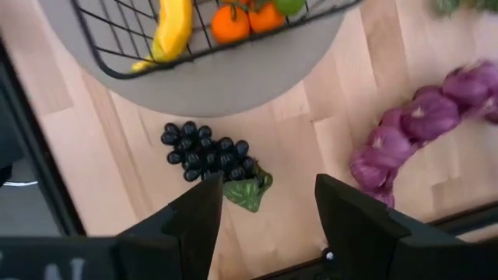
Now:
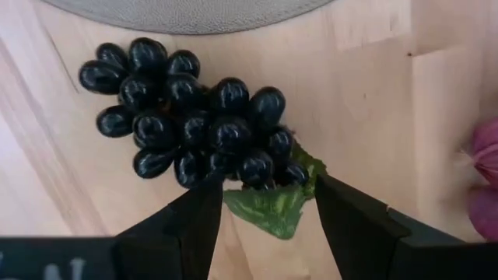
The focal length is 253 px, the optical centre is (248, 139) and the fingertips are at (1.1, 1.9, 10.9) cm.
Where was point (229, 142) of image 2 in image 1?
[225, 163]
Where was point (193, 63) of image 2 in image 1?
[209, 130]
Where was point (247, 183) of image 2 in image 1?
[233, 179]
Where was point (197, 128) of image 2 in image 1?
[211, 158]
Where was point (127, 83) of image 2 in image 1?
[182, 141]
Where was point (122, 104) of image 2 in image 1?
[178, 149]
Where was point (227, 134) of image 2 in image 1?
[224, 159]
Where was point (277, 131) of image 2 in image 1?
[246, 158]
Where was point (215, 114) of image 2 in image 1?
[220, 151]
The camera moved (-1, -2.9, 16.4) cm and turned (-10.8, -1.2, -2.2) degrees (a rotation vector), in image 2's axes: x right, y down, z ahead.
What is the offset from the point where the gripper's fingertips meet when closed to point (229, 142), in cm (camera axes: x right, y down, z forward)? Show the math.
Match in image 1: (225, 163)
Lens distortion: small
Without the rotation = (225, 163) rotated by (10.8, 1.2, 2.2) degrees = (230, 114)
Disparity in y = 114 - 142 = -28 px
Pixels from centre = 114 - 139 = -25 px
Depth = (focal length × move down - pixels from centre × move ahead) / disparity = (253 × (-2.9) - (-25) × 16.4) / (-28) = (-733.7 - (-410)) / (-28) = -323.7 / (-28) = 11.6 cm
Right of the camera = (x - centre x) × depth / focal length = (229 - 248) × 11.6 / 253 = -0.9 cm
Down from the camera = (y - centre y) × depth / focal length = (142 - 139) × 11.6 / 253 = 0.1 cm
From the fingertips = (right, down, depth) - fingertips = (-0.9, 0.1, 11.6) - (1.1, 1.9, 10.9) = (-2.0, -1.8, 0.7) cm
Would the fingertips close on that exact spot? maybe
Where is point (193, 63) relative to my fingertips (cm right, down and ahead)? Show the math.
Match in image 1: (209, 130)
Lens distortion: small
Without the rotation = (209, 130) rotated by (10.8, 1.2, 2.2) degrees = (215, 80)
Disparity in x = 215 - 193 = 22 px
Pixels from centre = 215 - 248 = -33 px
Depth = (focal length × move right - pixels from centre × move ahead) / disparity = (253 × (-1) - (-33) × 16.4) / 22 = (-253 - (-541.2)) / 22 = 288.2 / 22 = 13.1 cm
Right of the camera = (x - centre x) × depth / focal length = (193 - 248) × 13.1 / 253 = -2.8 cm
Down from the camera = (y - centre y) × depth / focal length = (63 - 139) × 13.1 / 253 = -3.9 cm
From the fingertips = (right, down, depth) - fingertips = (-2.8, -3.9, 13.1) - (1.1, 1.9, 10.9) = (-3.9, -5.8, 2.2) cm
Would the fingertips close on that exact spot? no
